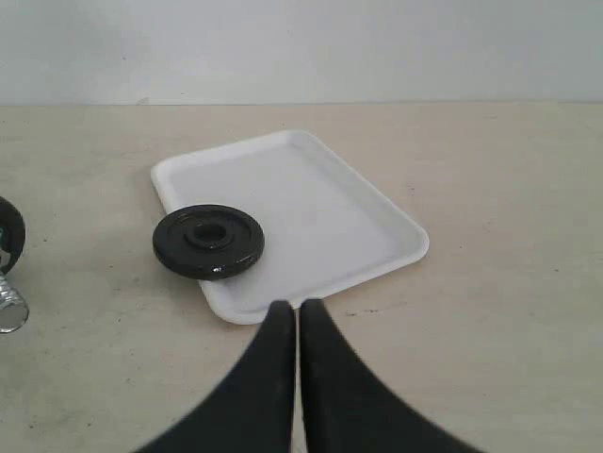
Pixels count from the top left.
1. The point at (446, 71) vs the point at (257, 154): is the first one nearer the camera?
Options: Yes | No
No
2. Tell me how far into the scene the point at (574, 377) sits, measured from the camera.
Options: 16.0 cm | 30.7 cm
30.7 cm
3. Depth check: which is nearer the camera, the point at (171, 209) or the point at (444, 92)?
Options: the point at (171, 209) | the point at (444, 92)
the point at (171, 209)
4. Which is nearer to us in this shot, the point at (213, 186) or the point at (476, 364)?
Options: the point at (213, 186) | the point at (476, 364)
the point at (476, 364)
